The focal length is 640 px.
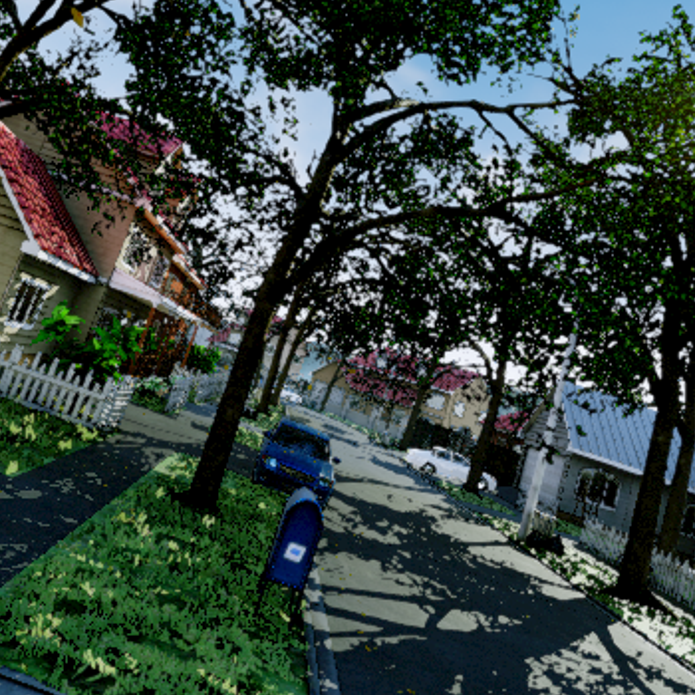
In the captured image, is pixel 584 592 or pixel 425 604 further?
pixel 584 592

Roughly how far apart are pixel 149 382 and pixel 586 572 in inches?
582

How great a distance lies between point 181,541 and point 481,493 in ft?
87.8

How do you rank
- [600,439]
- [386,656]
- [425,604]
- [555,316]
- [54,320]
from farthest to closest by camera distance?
[600,439] > [54,320] > [425,604] > [555,316] > [386,656]

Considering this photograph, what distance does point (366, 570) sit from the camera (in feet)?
35.4

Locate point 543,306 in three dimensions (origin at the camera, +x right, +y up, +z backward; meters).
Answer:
(2.73, 0.66, -9.42)

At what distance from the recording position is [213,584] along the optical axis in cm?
735

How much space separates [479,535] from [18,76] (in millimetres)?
18322

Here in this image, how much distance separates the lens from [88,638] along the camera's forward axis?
17.1 ft

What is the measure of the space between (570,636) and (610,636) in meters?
1.59

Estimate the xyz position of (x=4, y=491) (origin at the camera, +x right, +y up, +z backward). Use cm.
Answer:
(-424, -173, -773)

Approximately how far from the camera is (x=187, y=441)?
16231mm

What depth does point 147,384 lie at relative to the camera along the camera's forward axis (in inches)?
851

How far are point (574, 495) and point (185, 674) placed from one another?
29753mm

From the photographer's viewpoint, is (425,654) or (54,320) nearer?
(425,654)

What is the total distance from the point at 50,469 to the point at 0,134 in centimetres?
1243

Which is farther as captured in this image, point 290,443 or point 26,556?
point 290,443

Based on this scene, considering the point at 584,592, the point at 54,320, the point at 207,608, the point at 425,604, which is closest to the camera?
the point at 207,608

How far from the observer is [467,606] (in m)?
11.0

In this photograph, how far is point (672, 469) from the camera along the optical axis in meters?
33.0

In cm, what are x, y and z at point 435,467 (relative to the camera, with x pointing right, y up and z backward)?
(427, -585, -3449)

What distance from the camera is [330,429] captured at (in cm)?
4408

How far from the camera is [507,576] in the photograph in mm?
14742
